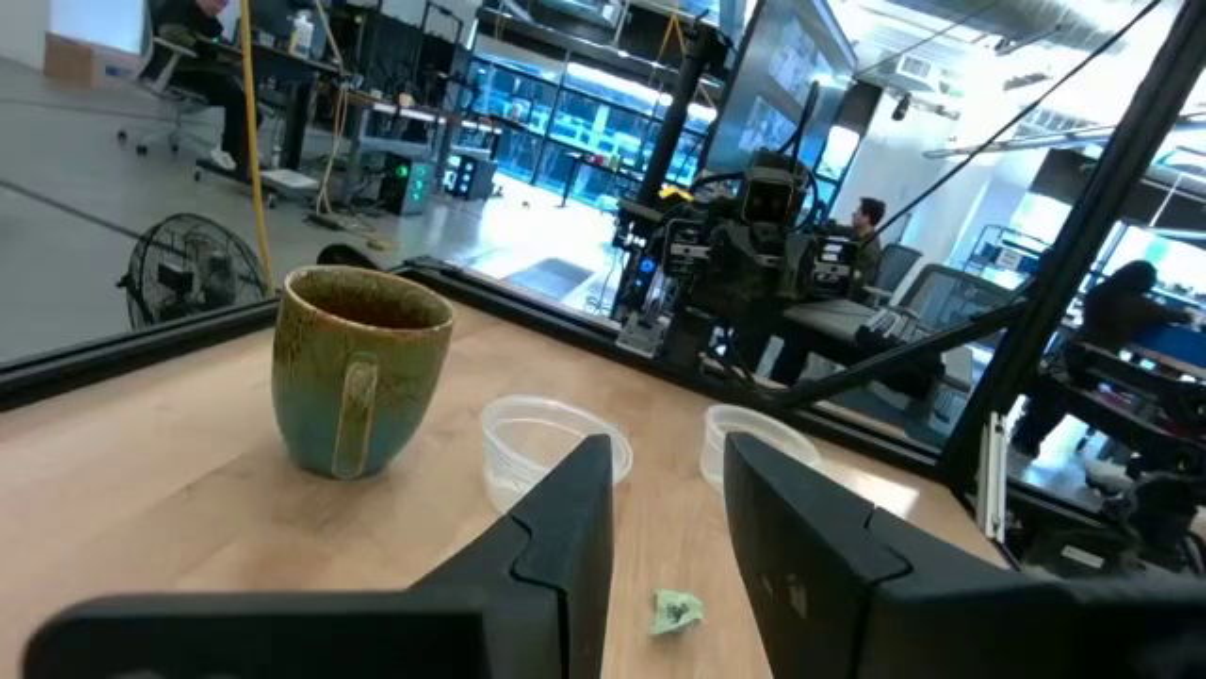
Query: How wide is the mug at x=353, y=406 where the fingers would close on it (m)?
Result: 0.090 m
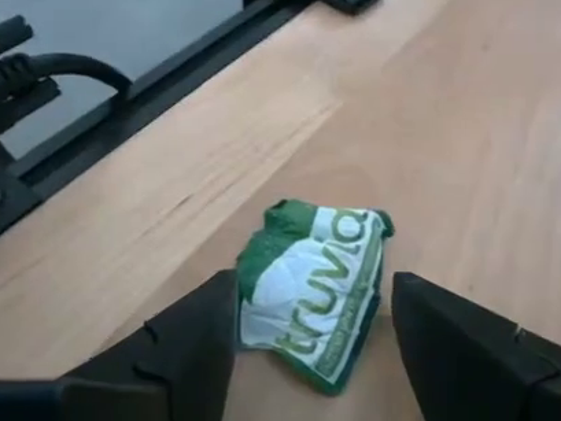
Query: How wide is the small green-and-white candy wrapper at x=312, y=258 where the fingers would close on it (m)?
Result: 0.031 m
